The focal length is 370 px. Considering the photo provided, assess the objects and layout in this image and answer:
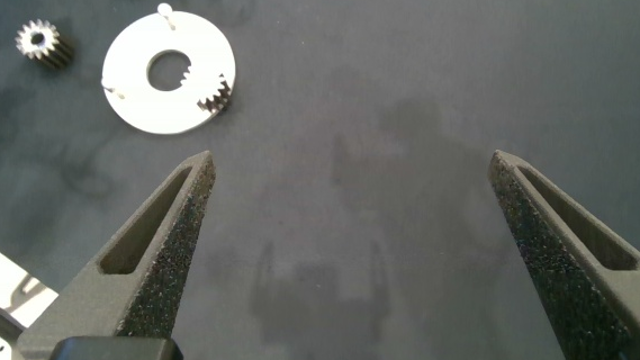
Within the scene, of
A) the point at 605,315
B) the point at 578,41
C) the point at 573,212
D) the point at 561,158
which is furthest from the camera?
the point at 578,41

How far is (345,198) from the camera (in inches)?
14.41

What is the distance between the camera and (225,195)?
1.195 ft

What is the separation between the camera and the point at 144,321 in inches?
2.97

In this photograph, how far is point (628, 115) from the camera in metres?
0.39

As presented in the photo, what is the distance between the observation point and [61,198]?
361mm

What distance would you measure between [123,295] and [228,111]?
32.8cm

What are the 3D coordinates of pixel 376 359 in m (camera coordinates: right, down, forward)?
(0.052, 0.166, 0.337)

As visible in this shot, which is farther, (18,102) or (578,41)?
(578,41)

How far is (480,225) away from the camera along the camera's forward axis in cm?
36.3

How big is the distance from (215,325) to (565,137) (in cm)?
40.1

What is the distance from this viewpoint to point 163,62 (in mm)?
390

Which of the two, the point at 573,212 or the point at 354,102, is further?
the point at 354,102

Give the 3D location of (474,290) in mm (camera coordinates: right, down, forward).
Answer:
(148, 107, 351)

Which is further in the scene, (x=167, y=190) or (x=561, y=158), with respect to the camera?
(x=561, y=158)

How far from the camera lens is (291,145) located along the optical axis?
14.78 inches

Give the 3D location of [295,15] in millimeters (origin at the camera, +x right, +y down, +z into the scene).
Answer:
(-28, -184, 405)

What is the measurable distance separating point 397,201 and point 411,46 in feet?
0.57

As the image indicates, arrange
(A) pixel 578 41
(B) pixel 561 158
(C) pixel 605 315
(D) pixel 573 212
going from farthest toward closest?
(A) pixel 578 41, (B) pixel 561 158, (D) pixel 573 212, (C) pixel 605 315

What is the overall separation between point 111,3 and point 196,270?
312 millimetres

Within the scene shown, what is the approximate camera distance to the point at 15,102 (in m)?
0.38

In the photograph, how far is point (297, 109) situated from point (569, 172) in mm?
289

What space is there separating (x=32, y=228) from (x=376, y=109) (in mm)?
365
